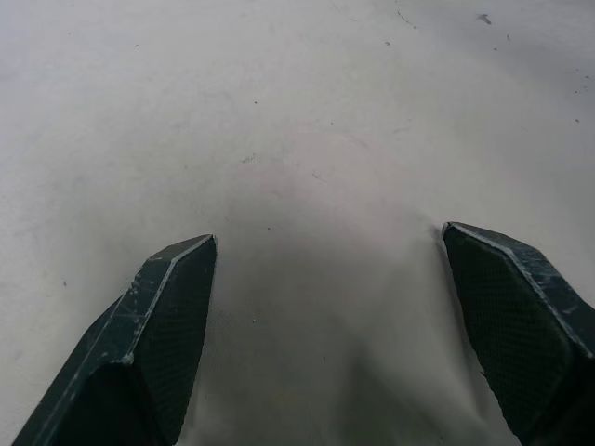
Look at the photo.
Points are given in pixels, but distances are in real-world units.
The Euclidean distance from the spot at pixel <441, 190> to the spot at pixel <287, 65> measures 8.0cm.
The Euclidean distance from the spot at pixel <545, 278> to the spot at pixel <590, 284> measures 3.9cm.
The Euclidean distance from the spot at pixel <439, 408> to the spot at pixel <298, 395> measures 3.1cm.
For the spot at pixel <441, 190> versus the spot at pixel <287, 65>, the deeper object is the spot at pixel <287, 65>.
